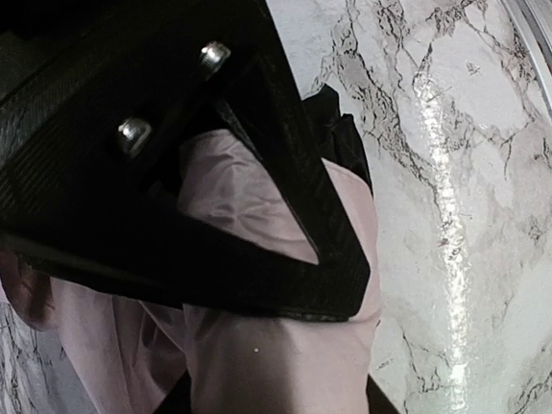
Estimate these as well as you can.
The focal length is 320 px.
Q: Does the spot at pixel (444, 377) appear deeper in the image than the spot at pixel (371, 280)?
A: yep
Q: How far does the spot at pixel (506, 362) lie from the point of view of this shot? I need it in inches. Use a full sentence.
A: Measured from the camera, the spot at pixel (506, 362) is 3.8 inches away.
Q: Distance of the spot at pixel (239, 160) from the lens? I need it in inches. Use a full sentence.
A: From the look of it, the spot at pixel (239, 160) is 2.6 inches from the camera.
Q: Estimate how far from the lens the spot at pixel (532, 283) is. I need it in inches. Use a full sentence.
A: The estimated depth of the spot at pixel (532, 283) from the camera is 3.9 inches.
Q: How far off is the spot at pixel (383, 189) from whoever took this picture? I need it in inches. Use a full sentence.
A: Looking through the camera, the spot at pixel (383, 189) is about 4.6 inches away.
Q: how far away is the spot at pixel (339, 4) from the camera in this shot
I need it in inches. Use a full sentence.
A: From where the picture was taken, the spot at pixel (339, 4) is about 5.3 inches away.
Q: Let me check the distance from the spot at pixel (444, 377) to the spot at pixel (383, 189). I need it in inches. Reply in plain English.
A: Straight-line distance, the spot at pixel (444, 377) to the spot at pixel (383, 189): 3.0 inches.
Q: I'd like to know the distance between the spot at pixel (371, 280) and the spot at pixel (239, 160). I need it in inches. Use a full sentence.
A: The spot at pixel (371, 280) and the spot at pixel (239, 160) sit about 1.7 inches from each other.
